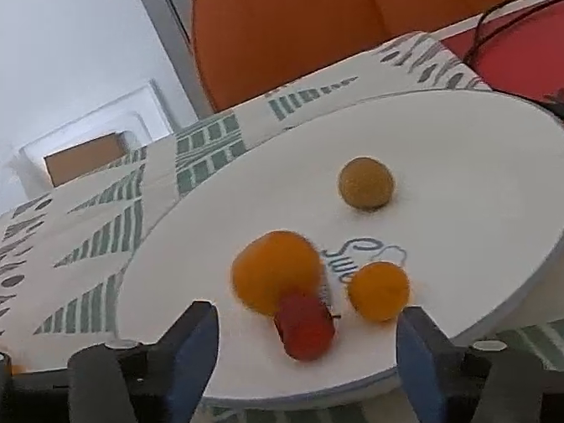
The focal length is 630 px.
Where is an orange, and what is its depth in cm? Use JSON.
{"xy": [278, 263], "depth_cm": 25.1}
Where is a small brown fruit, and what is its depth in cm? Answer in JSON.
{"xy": [362, 183], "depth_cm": 30.6}
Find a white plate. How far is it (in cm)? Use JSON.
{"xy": [488, 176], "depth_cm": 27.3}
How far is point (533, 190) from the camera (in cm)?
23.7
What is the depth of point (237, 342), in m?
0.255
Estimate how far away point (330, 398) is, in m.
0.177
